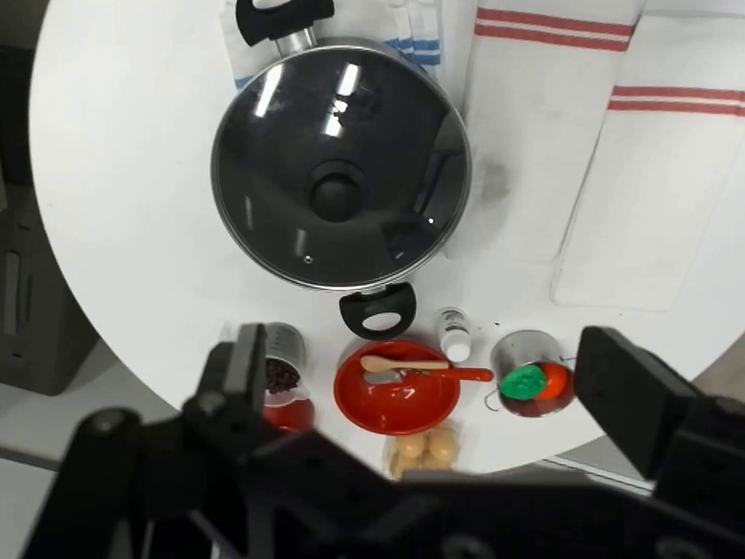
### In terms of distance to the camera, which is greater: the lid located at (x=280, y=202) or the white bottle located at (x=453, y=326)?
The white bottle.

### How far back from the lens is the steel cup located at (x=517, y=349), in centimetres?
73.7 cm.

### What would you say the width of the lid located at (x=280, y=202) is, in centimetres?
24.4 cm.

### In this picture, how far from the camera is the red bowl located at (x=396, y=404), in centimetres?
80.5 cm.

